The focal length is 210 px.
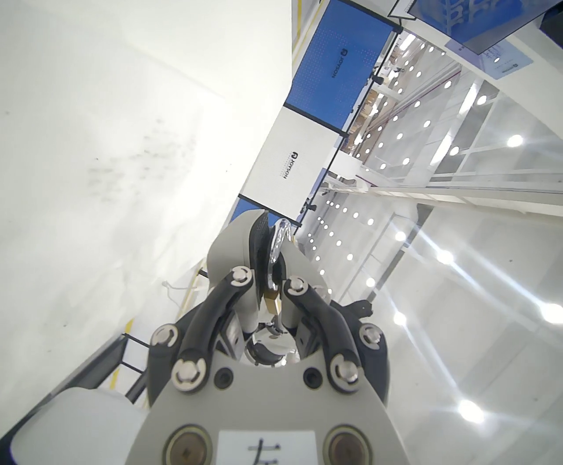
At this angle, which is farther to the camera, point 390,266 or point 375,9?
point 390,266

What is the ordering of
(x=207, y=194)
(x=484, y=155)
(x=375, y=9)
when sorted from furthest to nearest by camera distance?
1. (x=484, y=155)
2. (x=375, y=9)
3. (x=207, y=194)

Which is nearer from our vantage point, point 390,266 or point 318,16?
point 318,16

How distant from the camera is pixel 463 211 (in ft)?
22.531

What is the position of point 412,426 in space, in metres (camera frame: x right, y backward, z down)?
(3.957, -5.466, 5.487)

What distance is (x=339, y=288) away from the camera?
1008.6 cm

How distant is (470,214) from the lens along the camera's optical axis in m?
6.619

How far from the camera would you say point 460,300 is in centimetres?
604.8

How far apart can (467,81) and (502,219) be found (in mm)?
5433

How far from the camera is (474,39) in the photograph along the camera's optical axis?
165.2cm

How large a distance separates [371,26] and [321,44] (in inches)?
24.95

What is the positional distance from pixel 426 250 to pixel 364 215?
3.403m

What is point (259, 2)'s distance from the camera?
22.3 cm

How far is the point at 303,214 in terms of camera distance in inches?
125.77

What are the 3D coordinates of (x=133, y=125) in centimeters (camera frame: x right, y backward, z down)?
(-11.0, -16.0, -8.4)

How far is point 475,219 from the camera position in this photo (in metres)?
6.423

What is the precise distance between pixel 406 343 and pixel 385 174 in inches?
283.16

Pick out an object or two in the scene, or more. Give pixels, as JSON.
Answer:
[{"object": "silver shackle", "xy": [279, 235]}]
